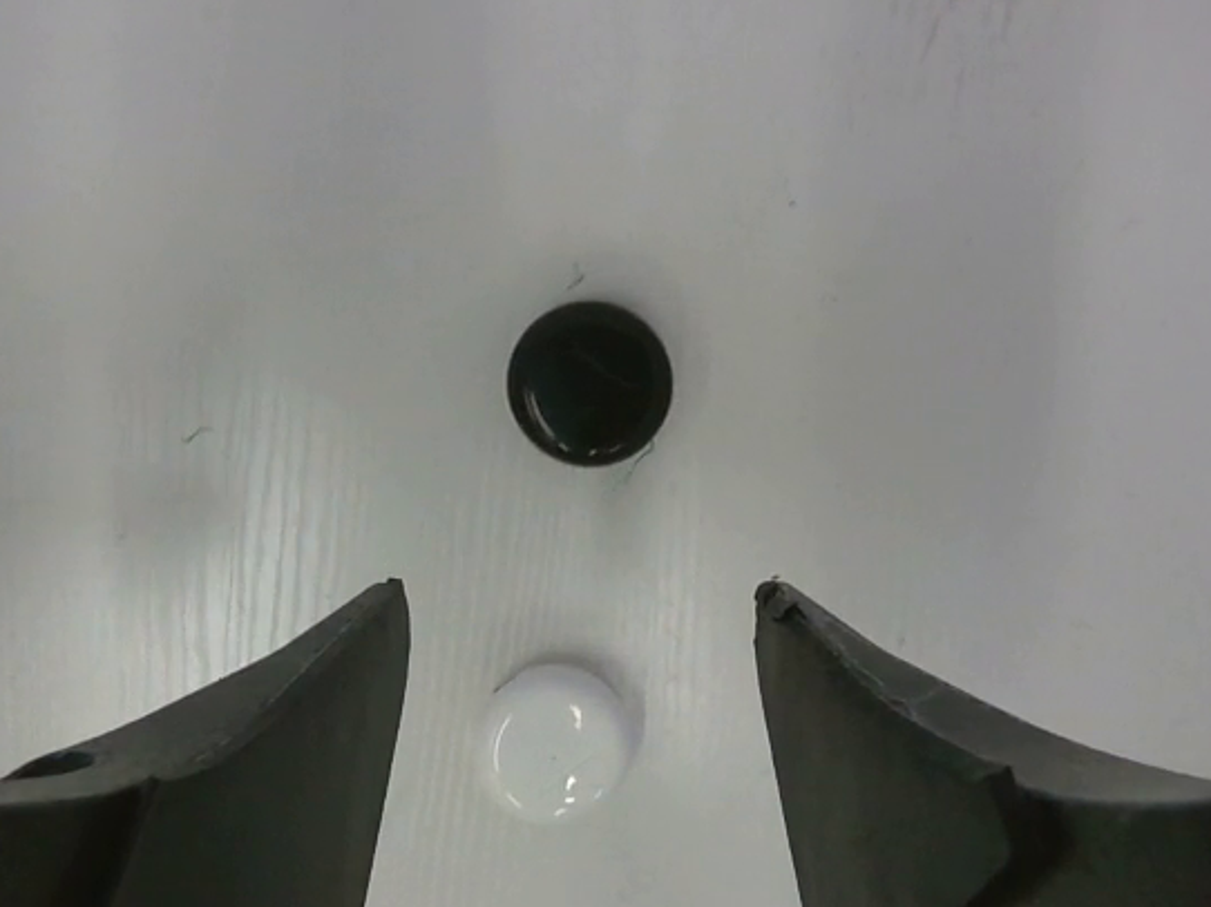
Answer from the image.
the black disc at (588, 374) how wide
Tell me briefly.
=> 0.048 meters or so.
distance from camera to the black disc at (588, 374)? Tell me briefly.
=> Approximately 0.253 meters.
